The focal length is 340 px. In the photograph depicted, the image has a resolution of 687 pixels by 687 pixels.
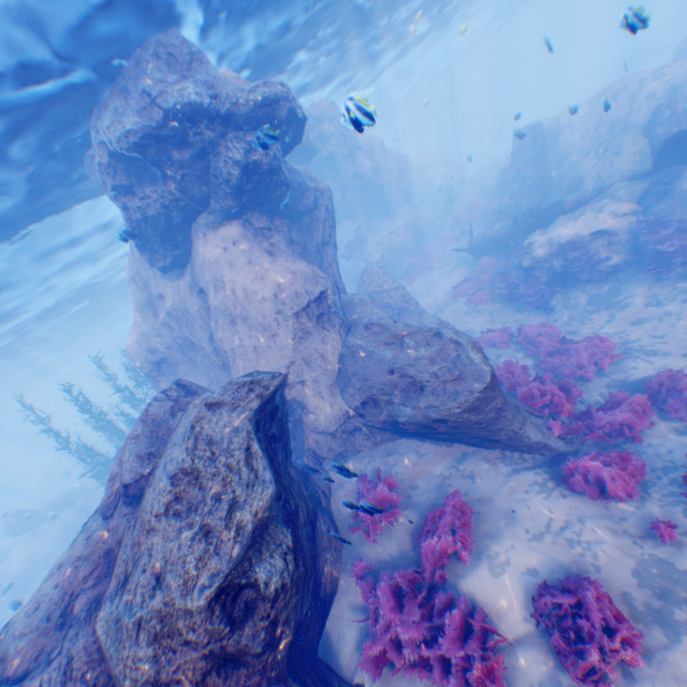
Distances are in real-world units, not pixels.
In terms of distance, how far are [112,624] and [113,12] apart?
11705 mm

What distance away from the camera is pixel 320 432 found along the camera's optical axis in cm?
965

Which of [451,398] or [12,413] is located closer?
[451,398]

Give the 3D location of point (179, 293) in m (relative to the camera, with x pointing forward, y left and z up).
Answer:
(12.88, 6.14, 1.87)

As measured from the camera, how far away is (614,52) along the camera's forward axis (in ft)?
190

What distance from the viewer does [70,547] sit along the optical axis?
6457mm

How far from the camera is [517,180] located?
19.2 metres

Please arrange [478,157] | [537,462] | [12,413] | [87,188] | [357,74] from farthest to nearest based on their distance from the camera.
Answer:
[12,413] → [478,157] → [357,74] → [87,188] → [537,462]

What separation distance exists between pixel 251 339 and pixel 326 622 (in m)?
6.85

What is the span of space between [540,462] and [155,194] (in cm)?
1231

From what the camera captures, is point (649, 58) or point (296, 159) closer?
point (296, 159)

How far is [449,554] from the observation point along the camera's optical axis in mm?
5742

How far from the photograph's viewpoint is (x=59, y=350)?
38688 millimetres

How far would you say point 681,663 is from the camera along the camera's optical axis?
13.0 feet

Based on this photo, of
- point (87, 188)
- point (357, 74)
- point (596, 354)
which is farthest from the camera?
point (357, 74)

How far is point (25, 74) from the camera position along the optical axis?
7.63 meters

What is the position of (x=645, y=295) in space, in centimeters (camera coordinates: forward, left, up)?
(1141, -1003, 159)

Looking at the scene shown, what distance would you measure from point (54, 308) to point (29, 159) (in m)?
18.0

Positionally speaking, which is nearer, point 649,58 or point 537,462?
point 537,462

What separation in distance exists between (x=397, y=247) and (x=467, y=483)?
2077cm

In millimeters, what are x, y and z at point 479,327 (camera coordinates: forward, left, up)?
(15477, -6118, 701)

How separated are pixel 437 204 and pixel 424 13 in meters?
15.5

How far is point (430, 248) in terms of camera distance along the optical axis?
25906 millimetres
